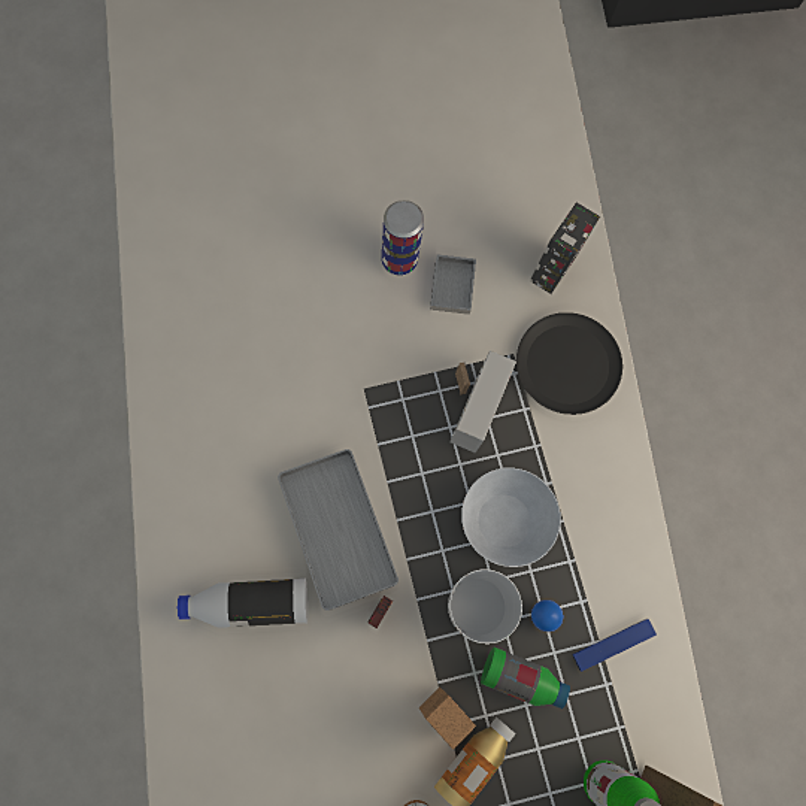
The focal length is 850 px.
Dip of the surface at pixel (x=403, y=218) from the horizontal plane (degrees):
0
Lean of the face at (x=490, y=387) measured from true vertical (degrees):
90
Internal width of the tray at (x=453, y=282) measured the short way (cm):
5.0
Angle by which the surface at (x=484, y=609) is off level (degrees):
0
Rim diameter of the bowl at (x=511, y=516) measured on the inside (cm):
12.4
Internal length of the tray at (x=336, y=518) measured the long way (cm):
18.5
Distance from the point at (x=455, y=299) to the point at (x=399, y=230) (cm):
16.3
